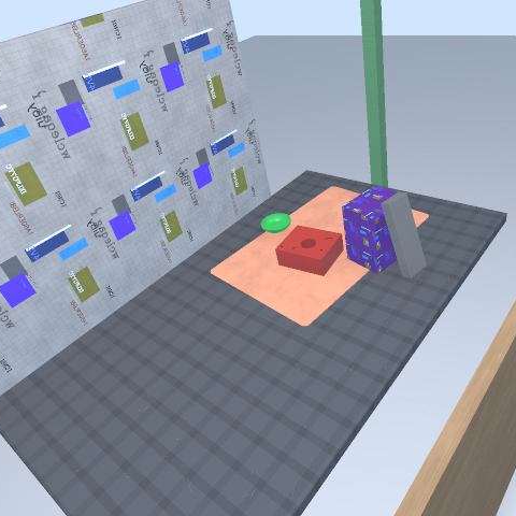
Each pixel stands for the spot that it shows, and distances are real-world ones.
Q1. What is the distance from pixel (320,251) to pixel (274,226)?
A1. 24.1 centimeters

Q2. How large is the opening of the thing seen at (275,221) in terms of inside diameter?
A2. 8.2 centimeters

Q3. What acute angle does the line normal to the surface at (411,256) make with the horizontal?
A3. 17°

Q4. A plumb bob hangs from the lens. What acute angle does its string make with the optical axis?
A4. 54°

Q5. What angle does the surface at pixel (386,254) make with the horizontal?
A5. 90°

